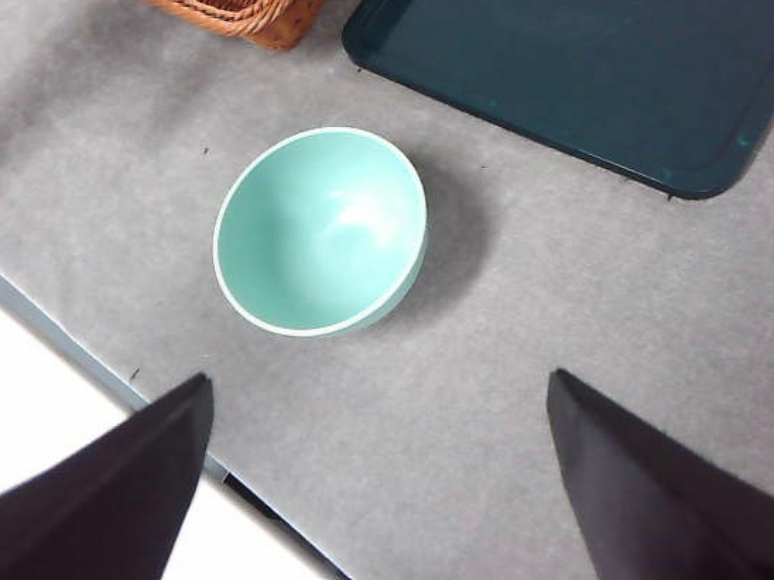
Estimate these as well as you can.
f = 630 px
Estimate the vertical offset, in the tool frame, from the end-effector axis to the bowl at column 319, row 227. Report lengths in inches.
2.5 in down

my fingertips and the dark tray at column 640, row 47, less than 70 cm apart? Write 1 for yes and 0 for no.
1

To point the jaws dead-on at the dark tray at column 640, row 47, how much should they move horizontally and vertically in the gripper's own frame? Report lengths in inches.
6.1 in right and 1.6 in up

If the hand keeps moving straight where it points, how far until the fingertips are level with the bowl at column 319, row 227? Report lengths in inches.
10.3 in

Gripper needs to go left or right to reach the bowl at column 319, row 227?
left

